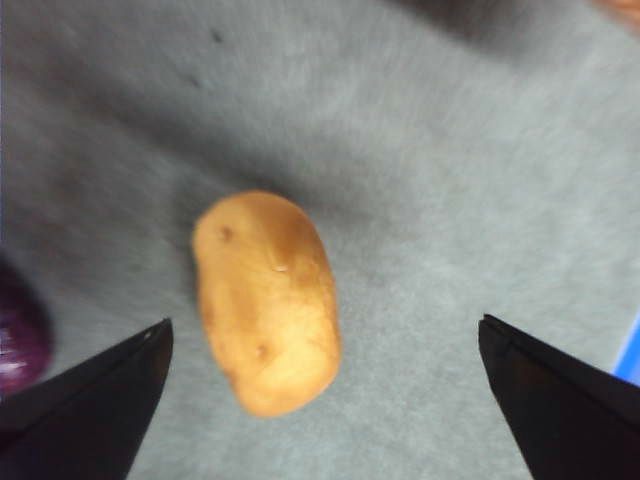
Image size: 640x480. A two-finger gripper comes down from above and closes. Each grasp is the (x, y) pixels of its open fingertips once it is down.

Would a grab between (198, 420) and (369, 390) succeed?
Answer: No

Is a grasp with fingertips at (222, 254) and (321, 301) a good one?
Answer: No

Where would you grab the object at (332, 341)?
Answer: [[187, 314], [358, 277]]

